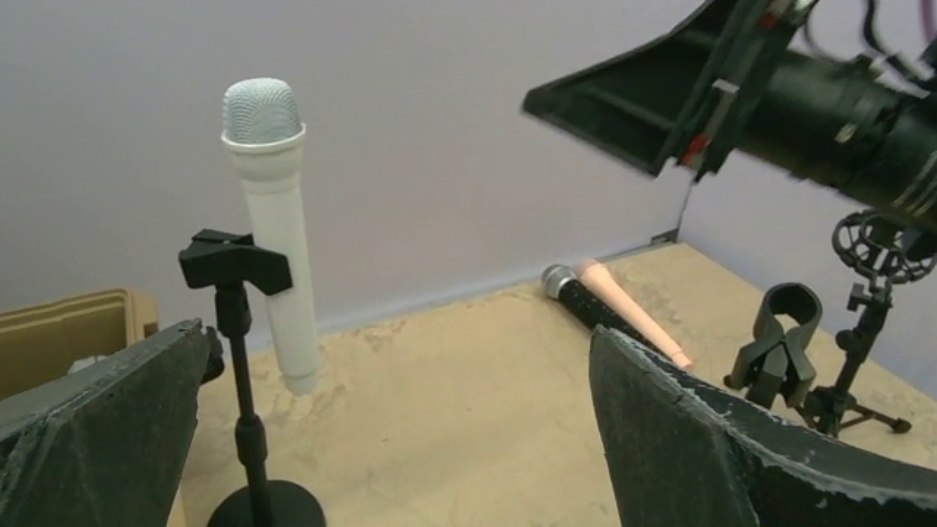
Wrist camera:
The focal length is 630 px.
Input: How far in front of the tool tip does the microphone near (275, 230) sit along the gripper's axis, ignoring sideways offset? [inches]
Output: 7.4 inches.
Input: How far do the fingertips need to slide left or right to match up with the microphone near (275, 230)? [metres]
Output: 0.091 metres left.
